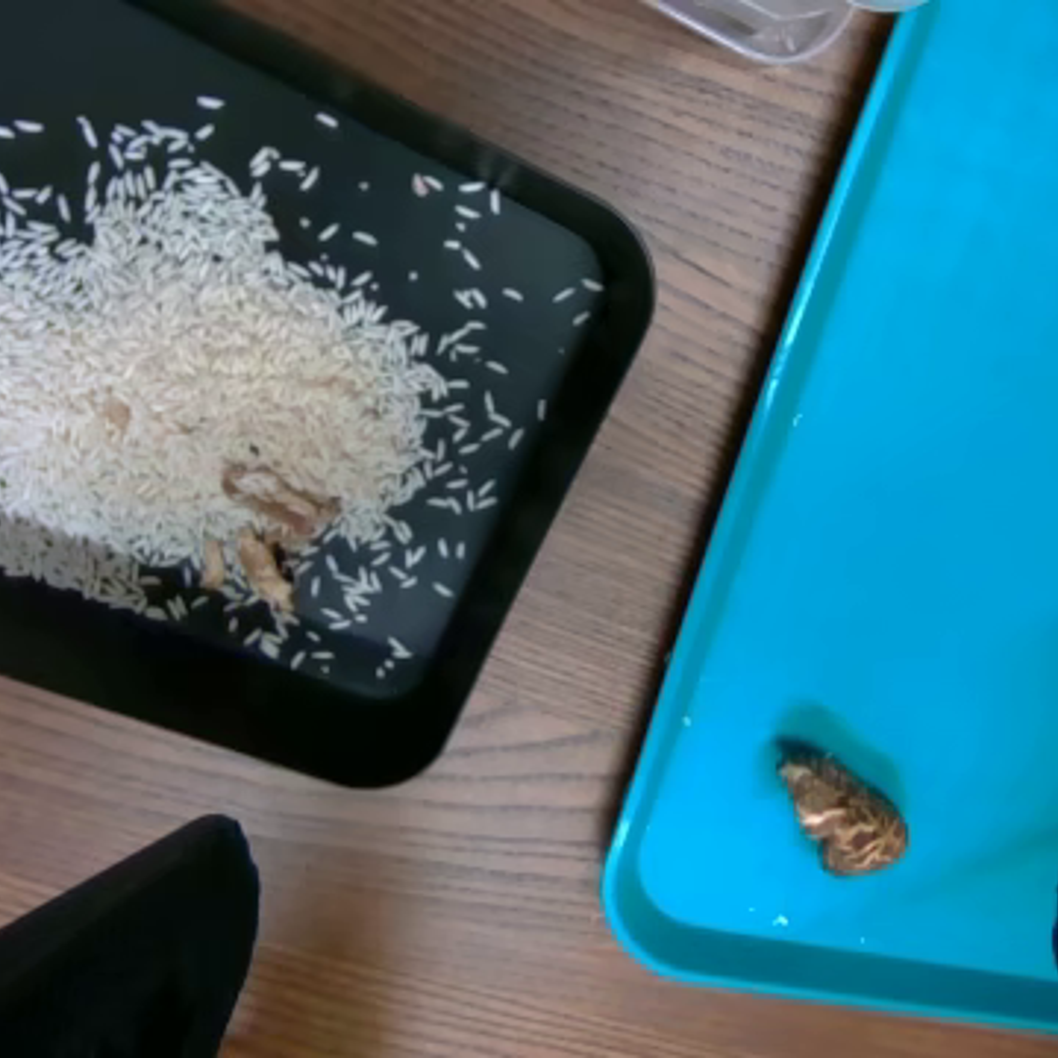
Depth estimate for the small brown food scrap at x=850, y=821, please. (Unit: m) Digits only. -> 0.331
